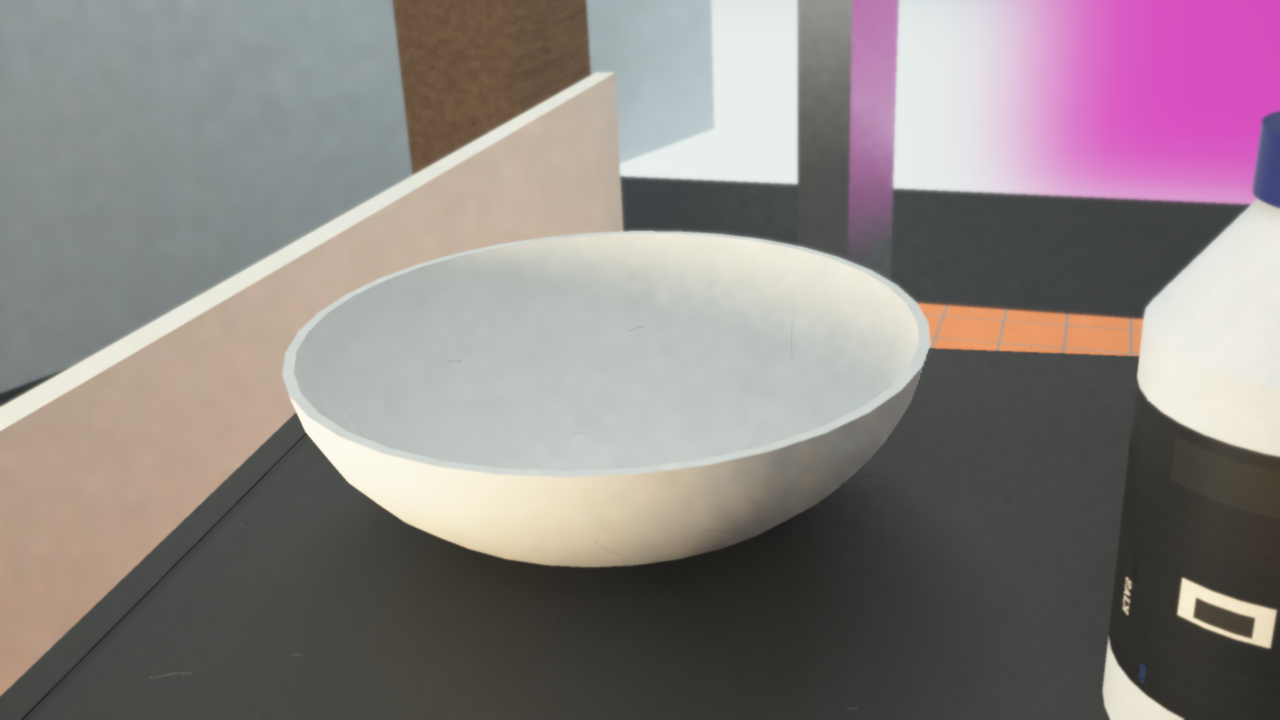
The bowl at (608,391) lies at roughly 17.2 inches from the camera.
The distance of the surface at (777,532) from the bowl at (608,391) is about 3.7 inches.
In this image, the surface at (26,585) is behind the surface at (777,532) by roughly 10.6 inches.
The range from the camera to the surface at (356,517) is 15.1 inches.
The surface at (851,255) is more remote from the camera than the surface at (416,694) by 112.7 inches.
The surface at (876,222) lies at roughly 137.7 inches from the camera.
